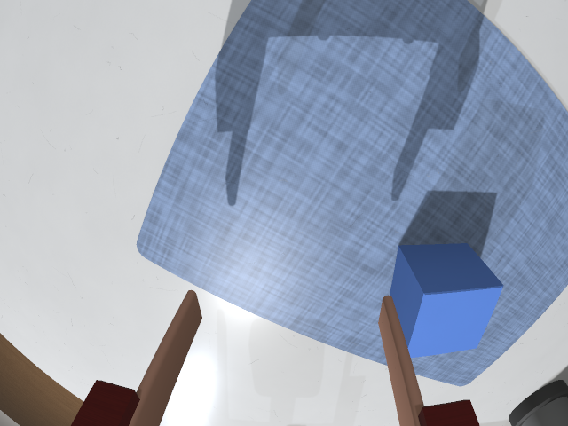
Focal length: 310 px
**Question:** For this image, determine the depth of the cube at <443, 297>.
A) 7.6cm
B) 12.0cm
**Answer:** B) 12.0cm

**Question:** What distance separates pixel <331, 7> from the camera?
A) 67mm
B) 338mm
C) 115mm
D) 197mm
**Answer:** C) 115mm

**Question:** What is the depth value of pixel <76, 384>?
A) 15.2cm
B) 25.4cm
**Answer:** B) 25.4cm

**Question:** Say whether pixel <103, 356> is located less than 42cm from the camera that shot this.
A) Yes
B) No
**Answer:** A) Yes

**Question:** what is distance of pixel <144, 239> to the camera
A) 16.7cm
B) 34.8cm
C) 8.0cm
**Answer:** A) 16.7cm

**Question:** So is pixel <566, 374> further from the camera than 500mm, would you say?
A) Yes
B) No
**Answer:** B) No

